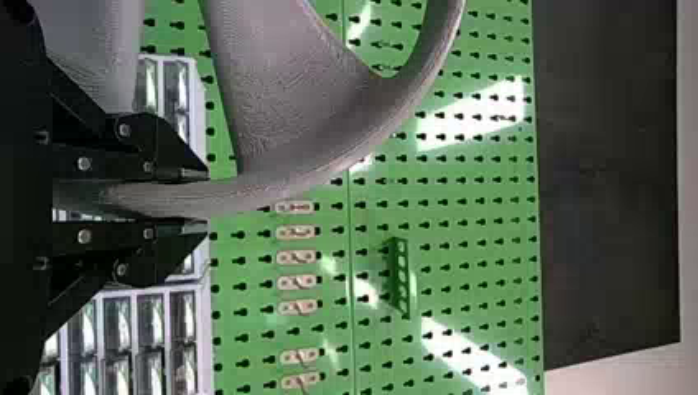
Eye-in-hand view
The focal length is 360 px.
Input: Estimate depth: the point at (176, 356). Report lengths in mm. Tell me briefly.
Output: 504 millimetres from the camera.
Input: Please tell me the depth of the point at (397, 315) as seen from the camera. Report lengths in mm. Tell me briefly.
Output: 762 millimetres from the camera.
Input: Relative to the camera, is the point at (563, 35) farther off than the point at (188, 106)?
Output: Yes
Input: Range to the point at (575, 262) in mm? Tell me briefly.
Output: 982 millimetres from the camera.
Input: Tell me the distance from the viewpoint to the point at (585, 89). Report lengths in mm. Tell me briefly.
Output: About 1004 millimetres from the camera.
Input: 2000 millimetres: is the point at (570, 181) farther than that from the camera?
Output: No
